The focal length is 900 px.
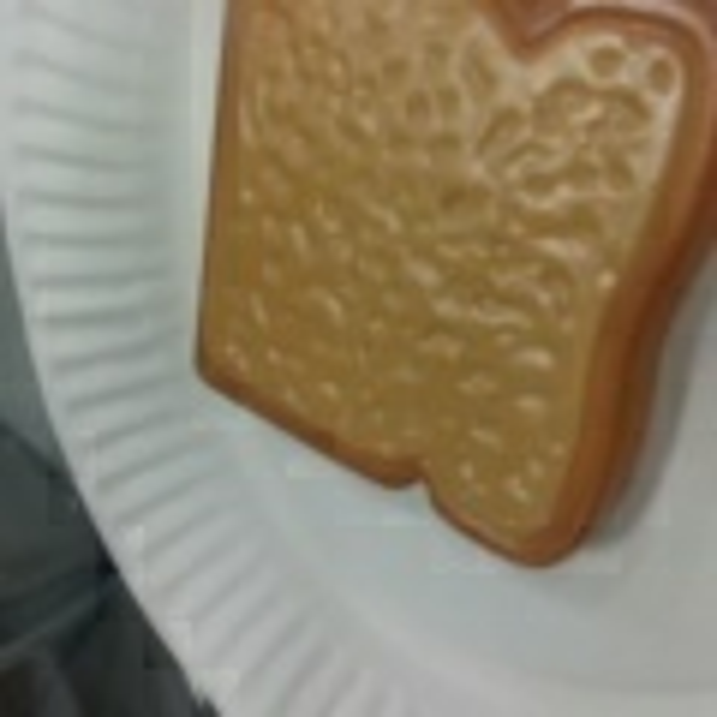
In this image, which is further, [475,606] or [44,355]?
[44,355]

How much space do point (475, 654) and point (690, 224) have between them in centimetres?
9.3

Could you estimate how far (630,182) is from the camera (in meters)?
0.115

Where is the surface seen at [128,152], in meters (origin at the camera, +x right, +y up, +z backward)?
(-0.051, 0.047, -0.181)

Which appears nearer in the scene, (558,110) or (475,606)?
(558,110)

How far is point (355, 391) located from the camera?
0.496ft

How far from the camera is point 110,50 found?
6.74 inches

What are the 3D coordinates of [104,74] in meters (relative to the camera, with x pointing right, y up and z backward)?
(-0.054, 0.059, -0.174)

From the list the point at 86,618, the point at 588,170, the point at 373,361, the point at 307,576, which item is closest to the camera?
the point at 588,170

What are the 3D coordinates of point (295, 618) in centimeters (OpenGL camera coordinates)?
(-1.9, -4.8, -18.9)

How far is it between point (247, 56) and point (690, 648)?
0.383 feet

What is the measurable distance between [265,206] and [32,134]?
0.202ft

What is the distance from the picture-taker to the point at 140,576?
7.90 inches

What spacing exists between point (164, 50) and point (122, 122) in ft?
0.056

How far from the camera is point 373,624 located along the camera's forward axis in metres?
0.183

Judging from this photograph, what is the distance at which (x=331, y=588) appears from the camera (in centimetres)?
18.7

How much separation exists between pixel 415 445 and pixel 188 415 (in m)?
0.069

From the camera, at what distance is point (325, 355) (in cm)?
15.3

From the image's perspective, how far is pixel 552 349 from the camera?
0.418 feet

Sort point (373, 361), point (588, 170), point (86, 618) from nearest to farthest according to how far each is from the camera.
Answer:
point (588, 170)
point (373, 361)
point (86, 618)

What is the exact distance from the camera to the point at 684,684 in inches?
5.74

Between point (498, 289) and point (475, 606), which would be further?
point (475, 606)
